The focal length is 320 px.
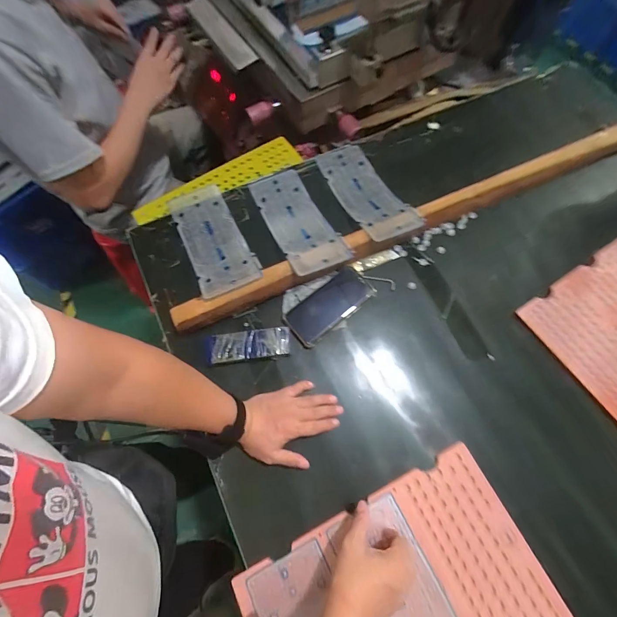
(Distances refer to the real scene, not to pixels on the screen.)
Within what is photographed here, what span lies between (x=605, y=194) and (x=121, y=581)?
3.114 feet

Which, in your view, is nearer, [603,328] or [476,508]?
[476,508]

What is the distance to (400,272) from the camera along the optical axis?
1.914 feet

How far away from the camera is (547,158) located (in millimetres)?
623

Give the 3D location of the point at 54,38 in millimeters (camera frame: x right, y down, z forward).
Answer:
(-461, -488, 571)

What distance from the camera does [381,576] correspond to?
360 millimetres

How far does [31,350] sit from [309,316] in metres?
0.38

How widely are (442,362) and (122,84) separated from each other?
1.07 m

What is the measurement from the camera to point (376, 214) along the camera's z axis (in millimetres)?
605

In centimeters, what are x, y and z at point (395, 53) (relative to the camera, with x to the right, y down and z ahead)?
(18.2, -53.1, 65.7)

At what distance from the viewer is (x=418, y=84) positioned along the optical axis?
80.7cm

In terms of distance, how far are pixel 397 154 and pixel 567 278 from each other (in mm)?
417

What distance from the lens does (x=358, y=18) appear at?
651 millimetres

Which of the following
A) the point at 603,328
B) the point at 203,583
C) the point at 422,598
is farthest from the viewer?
the point at 203,583

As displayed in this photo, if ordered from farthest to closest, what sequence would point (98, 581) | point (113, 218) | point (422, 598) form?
point (113, 218) → point (422, 598) → point (98, 581)

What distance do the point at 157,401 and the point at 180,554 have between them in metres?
0.98

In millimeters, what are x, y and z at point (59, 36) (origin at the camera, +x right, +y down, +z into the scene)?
(-452, -495, 573)

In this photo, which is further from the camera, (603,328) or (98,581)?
(603,328)

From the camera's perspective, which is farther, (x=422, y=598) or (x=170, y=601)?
(x=170, y=601)

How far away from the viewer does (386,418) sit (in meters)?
0.51

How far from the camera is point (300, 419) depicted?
480 millimetres

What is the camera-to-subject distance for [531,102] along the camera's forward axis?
0.75 meters

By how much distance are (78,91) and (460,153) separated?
85.0 centimetres
